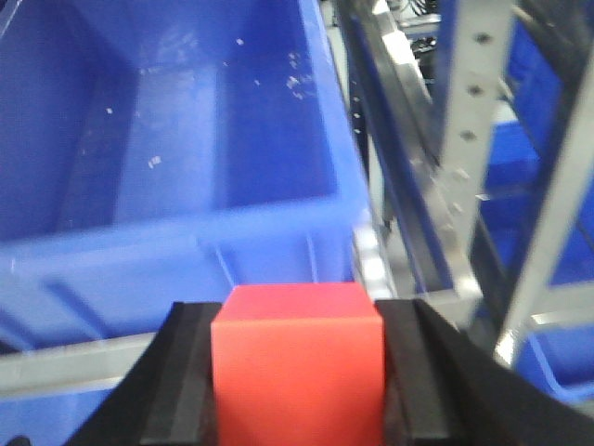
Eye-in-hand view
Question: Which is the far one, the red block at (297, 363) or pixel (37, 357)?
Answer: It would be pixel (37, 357).

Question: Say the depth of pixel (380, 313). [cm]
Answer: 10.4 centimeters, roughly.

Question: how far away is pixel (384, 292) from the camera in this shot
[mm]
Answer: The depth is 457 millimeters.

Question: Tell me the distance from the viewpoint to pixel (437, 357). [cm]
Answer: Approximately 9.0 centimeters.

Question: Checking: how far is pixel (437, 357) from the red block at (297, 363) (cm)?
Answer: It's about 2.7 centimeters.

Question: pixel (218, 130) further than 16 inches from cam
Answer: yes

